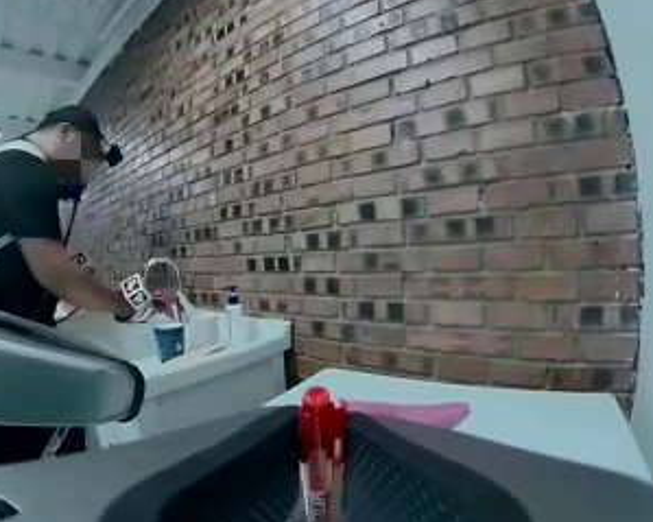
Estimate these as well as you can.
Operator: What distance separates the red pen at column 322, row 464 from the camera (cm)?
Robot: Roughly 10.3 cm.
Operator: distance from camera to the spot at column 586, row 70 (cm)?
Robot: 48.7 cm.
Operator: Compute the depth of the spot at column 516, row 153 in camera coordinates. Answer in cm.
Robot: 58.9 cm or so.
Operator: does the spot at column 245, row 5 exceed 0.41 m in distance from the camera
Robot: Yes
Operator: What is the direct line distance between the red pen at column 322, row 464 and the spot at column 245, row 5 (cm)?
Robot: They're about 141.5 cm apart.
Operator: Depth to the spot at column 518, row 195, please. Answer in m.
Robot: That's 0.594 m.
